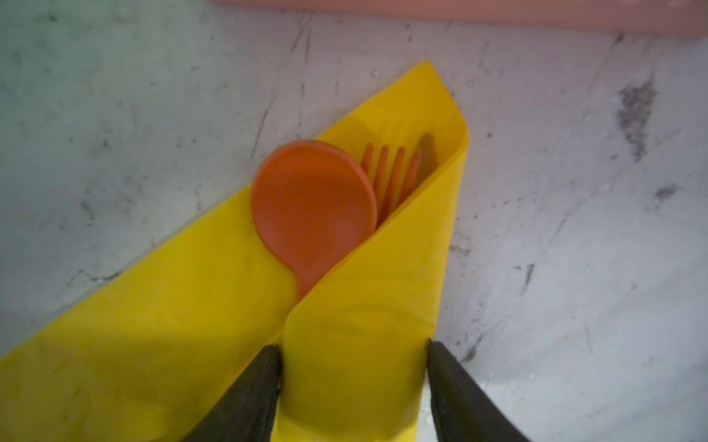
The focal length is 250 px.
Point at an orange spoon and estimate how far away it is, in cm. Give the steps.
Pixel: (313, 198)
Endpoints: (266, 245), (356, 162)
Size in pixels = √((356 − 266)² + (245 − 162)²) = 122 px
Real size ≈ 4.0 cm
Distance from the camera = focal length × real size / size in pixels = 250 × 4.0 / 122 = 8.2 cm
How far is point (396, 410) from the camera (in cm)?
8.4
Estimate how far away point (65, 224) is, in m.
0.088
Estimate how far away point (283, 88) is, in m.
0.087
